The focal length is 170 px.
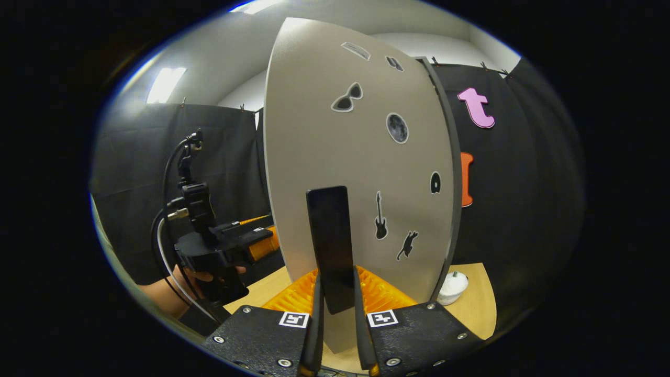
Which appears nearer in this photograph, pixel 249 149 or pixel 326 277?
pixel 326 277

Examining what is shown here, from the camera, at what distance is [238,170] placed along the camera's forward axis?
807 millimetres

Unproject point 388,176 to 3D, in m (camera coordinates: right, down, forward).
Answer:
(0.054, -0.020, 0.168)

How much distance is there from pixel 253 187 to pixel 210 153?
1.352 feet

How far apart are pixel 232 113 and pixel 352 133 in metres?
1.11

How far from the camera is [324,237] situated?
0.12m

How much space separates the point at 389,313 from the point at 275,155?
0.14m

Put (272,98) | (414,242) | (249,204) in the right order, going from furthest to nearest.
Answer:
(249,204)
(414,242)
(272,98)

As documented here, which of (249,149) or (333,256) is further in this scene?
(249,149)

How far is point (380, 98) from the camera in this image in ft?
0.51

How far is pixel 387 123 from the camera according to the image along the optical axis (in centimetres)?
16.1

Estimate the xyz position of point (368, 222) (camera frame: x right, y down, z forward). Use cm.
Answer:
(3.3, 3.5, 16.5)

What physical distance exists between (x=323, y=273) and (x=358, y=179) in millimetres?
100

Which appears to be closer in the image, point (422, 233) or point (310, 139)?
point (310, 139)

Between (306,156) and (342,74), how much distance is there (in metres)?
0.12

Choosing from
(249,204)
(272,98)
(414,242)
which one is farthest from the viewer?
(249,204)

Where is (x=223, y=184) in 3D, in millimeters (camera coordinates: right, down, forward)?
(-654, -53, 810)

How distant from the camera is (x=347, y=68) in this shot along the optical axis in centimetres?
13.8

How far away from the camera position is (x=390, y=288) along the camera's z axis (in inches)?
3.85

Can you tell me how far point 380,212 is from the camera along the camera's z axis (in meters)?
0.17

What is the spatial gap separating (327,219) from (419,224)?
13.4cm

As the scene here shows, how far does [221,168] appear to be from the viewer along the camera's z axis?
2.647 feet

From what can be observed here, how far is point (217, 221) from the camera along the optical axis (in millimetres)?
814
